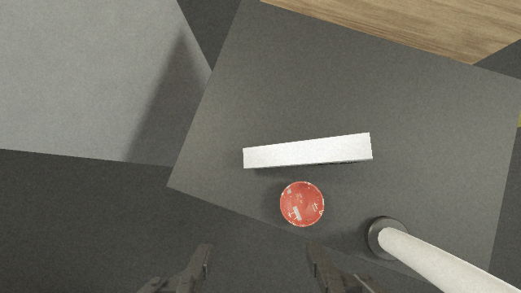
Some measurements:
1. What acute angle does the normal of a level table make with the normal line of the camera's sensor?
8 degrees.
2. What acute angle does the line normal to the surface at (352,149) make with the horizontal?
64 degrees.
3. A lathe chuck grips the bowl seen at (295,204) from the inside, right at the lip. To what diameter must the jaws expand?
8.8 centimetres.
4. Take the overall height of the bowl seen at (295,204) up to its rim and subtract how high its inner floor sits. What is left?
3.1 centimetres.
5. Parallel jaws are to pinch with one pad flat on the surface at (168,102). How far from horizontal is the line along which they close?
0 degrees.
